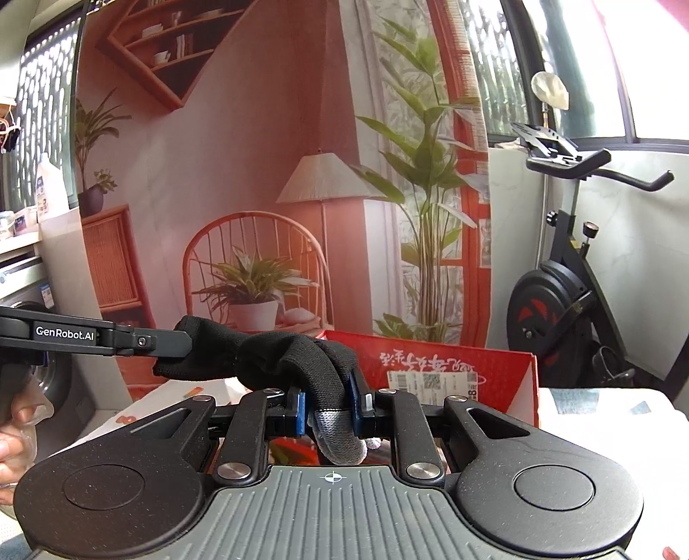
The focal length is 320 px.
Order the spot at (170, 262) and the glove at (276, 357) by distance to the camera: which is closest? The glove at (276, 357).
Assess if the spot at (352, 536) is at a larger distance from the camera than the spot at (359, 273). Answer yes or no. No.
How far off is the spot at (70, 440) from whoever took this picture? 103.6 cm.
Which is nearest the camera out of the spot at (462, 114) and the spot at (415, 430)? The spot at (415, 430).
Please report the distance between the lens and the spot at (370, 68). 72.2 cm.
